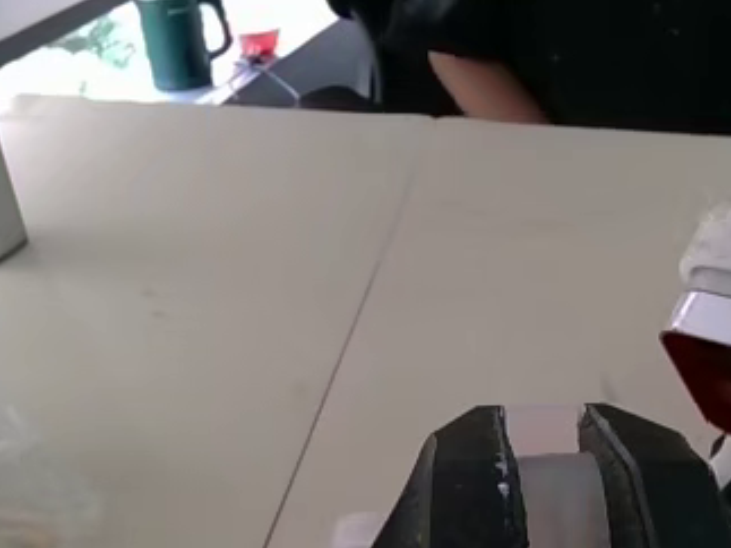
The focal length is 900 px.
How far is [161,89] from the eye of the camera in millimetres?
1598

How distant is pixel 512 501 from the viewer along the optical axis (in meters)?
0.072

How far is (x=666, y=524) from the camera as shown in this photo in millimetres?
69

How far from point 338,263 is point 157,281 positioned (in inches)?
4.28

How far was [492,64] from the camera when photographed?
39.03 inches

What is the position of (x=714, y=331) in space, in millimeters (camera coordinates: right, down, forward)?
(61, 10, 150)

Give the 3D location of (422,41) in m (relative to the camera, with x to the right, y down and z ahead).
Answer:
(0.064, -0.248, 0.989)

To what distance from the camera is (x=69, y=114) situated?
0.771m

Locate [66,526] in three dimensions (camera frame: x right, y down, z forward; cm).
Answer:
(-12.7, 10.8, 38.4)

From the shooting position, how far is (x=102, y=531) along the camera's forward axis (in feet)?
1.260

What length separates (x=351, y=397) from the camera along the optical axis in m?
0.454

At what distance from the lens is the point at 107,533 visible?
0.383 meters

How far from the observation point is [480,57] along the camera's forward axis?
3.234ft

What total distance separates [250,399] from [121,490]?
0.263ft
